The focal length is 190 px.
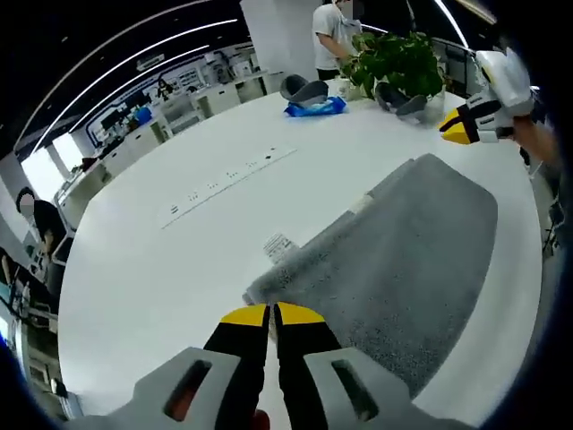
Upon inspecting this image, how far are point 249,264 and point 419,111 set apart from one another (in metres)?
0.55

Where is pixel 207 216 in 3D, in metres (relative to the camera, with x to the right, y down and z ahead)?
(-0.112, -0.002, 0.276)

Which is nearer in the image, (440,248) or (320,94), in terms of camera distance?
(440,248)

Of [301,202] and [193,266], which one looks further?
[301,202]

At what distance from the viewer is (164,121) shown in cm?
184.0

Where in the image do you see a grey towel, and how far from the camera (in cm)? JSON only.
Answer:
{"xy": [403, 260], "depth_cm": 15.7}

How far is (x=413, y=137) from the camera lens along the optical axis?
0.33m

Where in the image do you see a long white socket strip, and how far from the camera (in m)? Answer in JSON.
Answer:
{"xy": [224, 184], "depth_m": 0.324}

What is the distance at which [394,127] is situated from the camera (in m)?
0.37

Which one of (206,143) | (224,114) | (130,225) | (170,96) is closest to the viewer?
(130,225)

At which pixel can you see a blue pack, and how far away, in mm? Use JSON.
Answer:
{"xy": [314, 107], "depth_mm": 464}

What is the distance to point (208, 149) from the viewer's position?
0.46m

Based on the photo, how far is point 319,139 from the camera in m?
0.37

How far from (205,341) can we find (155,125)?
8.671 ft

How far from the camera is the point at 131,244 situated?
10.78 inches

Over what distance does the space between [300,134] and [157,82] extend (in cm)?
642.4

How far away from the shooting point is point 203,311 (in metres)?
0.17

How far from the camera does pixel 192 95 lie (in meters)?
1.95

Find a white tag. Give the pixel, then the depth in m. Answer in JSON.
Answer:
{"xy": [277, 244], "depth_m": 0.214}

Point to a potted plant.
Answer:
[403,59]

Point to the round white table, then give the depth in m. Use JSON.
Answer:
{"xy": [178, 269], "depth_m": 0.218}

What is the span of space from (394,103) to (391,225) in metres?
0.52

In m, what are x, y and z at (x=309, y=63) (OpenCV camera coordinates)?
(0.465, -2.535, 2.326)
